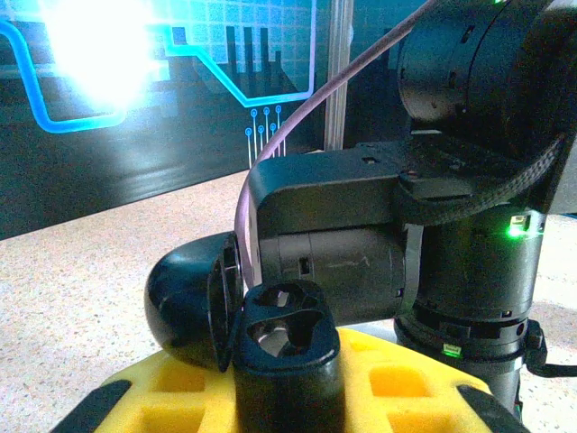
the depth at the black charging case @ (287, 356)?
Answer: 59 mm
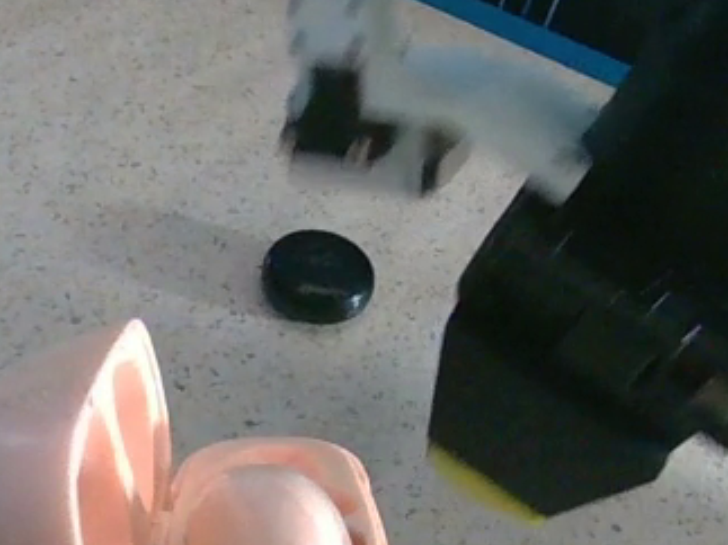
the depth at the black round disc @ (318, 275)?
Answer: 373 mm
